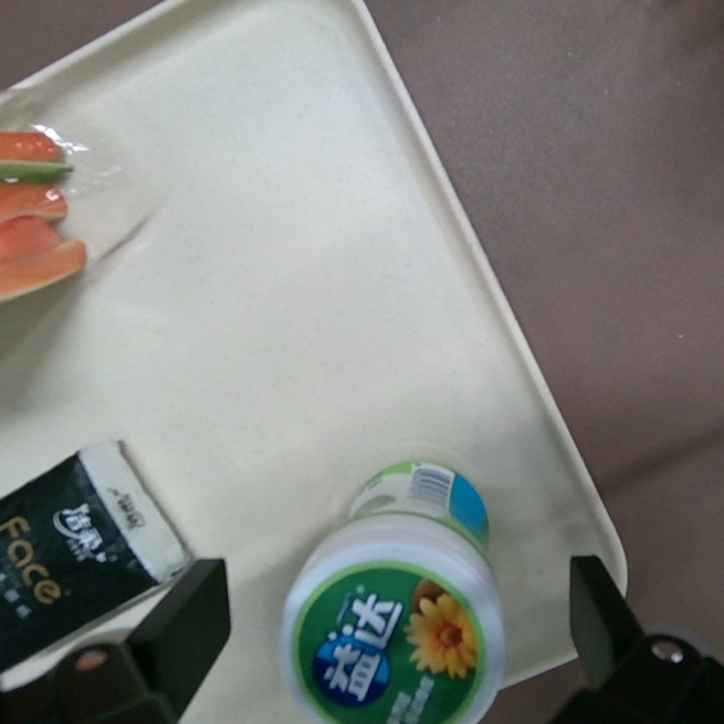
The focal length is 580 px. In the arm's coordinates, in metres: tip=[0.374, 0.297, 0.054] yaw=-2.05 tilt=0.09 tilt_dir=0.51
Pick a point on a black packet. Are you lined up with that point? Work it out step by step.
Black packet: at (52, 551)
Spot straight below the gripper: (404, 562)
Error right in the picture: about -0.124 m
Error up in the picture: about -0.010 m
Picture right, in the arm's axes = (cos(yaw), sin(yaw)) = (cos(-2.05), sin(-2.05)) = (-0.461, -0.887)
Picture up, in the arm's axes = (-sin(yaw), cos(yaw)) = (0.887, -0.461)
Move = error right * picture right + error up * picture up = -0.124 * (-0.461, -0.887) + (-0.010) * (0.887, -0.461) = (0.048, 0.115) m
Target = tip + move = (0.374, 0.297) + (0.048, 0.115) = (0.422, 0.412) m
Distance to move = sqrt(0.048^2 + 0.115^2) = 0.125 m
Lined up (within 0.02 m)? 0.125 >= 0.02, so no
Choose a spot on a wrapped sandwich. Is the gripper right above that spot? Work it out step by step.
Wrapped sandwich: at (12, 211)
Spot straight below the gripper: (404, 562)
Error right in the picture: about -0.133 m
Error up in the picture: about 0.102 m
Picture right, in the arm's axes = (cos(yaw), sin(yaw)) = (cos(-2.05), sin(-2.05)) = (-0.461, -0.887)
Picture up, in the arm's axes = (-sin(yaw), cos(yaw)) = (0.887, -0.461)
Move = error right * picture right + error up * picture up = -0.133 * (-0.461, -0.887) + 0.102 * (0.887, -0.461) = (0.152, 0.071) m
Target = tip + move = (0.374, 0.297) + (0.152, 0.071) = (0.526, 0.368) m
Distance to move = sqrt(0.152^2 + 0.071^2) = 0.168 m
Lined up (within 0.02 m)? 0.168 >= 0.02, so no
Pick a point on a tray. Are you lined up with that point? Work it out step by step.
Tray: at (284, 300)
Spot straight below the gripper: (404, 562)
Error right in the picture: about -0.051 m
Error up in the picture: about 0.072 m
Picture right, in the arm's axes = (cos(yaw), sin(yaw)) = (cos(-2.05), sin(-2.05)) = (-0.461, -0.887)
Picture up, in the arm's axes = (-sin(yaw), cos(yaw)) = (0.887, -0.461)
Move = error right * picture right + error up * picture up = -0.051 * (-0.461, -0.887) + 0.072 * (0.887, -0.461) = (0.087, 0.012) m
Target = tip + move = (0.374, 0.297) + (0.087, 0.012) = (0.461, 0.309) m
Distance to move = sqrt(0.087^2 + 0.012^2) = 0.088 m
Lined up (within 0.02 m)? 0.088 >= 0.02, so no
